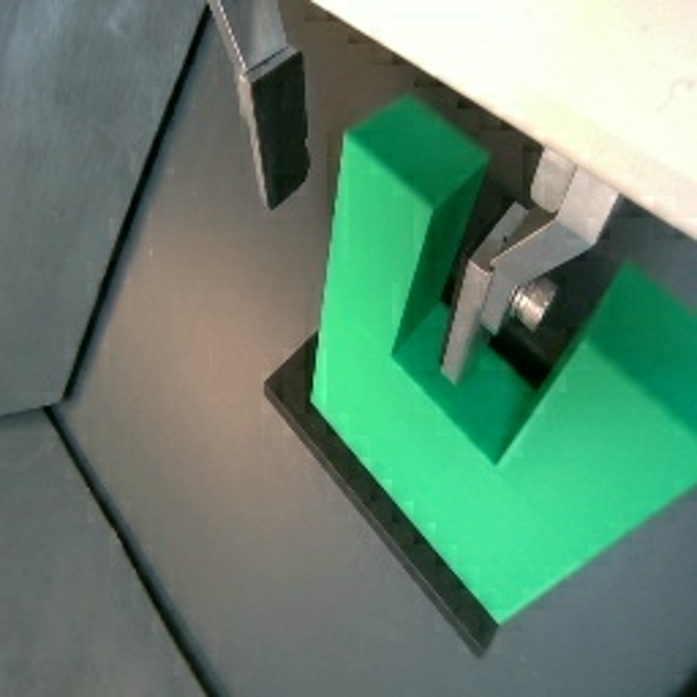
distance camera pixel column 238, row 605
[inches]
9.7 in
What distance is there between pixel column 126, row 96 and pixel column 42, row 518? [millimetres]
212 mm
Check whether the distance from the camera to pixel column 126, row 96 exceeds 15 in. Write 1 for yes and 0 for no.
0
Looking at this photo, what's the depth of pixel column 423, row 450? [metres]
0.149 m
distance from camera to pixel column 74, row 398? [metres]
0.305 m
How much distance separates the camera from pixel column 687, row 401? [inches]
3.3 in
